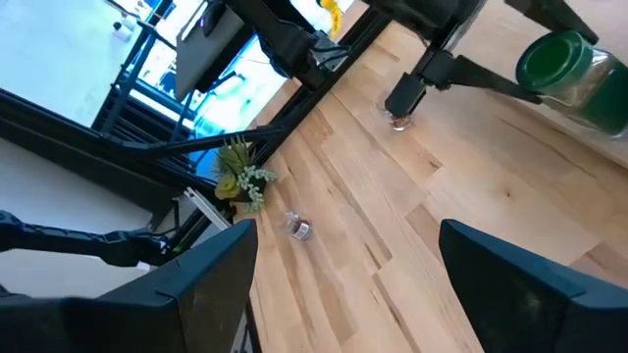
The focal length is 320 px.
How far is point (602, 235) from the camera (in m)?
0.292
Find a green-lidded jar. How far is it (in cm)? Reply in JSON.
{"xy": [570, 72], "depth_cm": 21.9}
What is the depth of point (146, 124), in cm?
293.8
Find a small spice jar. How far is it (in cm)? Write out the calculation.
Pixel: (297, 226)
Endpoints: (286, 221), (310, 233)
Size in pixels = √((310 − 286)² + (233 − 221)²) = 27 px
Real size ≈ 4.7 cm
Distance from the camera = focal length × real size / size in pixels = 320 × 4.7 / 27 = 55.7 cm
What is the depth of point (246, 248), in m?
0.093
